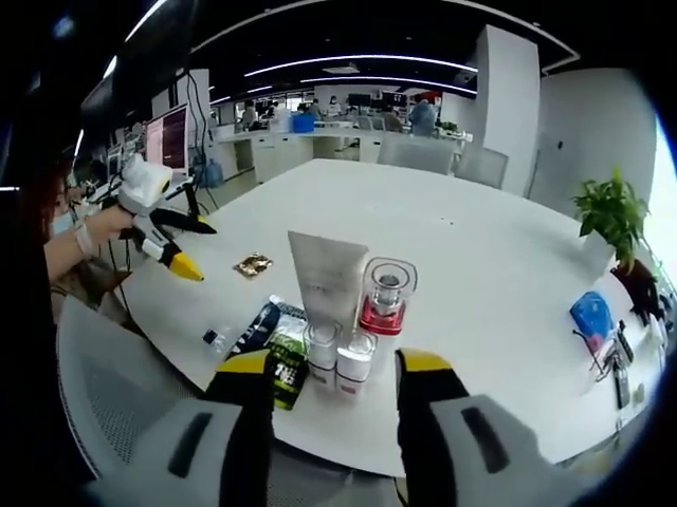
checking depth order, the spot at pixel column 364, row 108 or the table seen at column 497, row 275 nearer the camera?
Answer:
the table seen at column 497, row 275
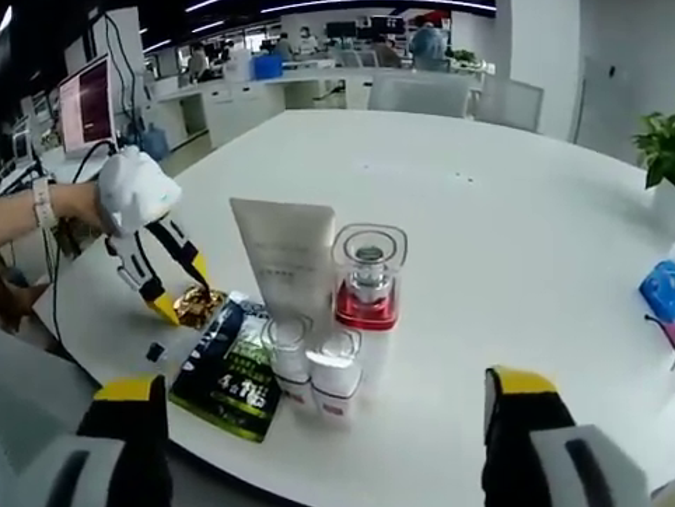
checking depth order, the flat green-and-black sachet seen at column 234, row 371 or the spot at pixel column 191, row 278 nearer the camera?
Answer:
the flat green-and-black sachet seen at column 234, row 371
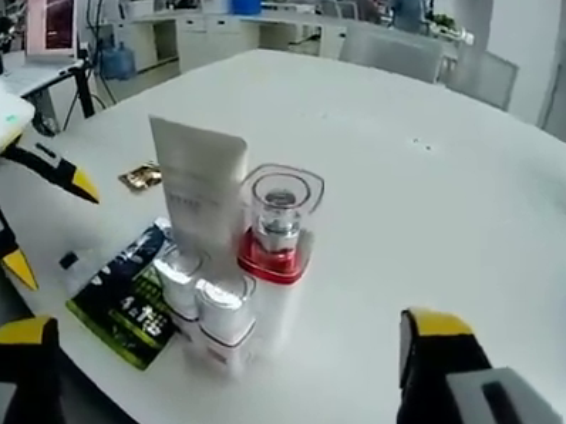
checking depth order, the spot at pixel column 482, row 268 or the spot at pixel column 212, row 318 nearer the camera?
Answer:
the spot at pixel column 212, row 318
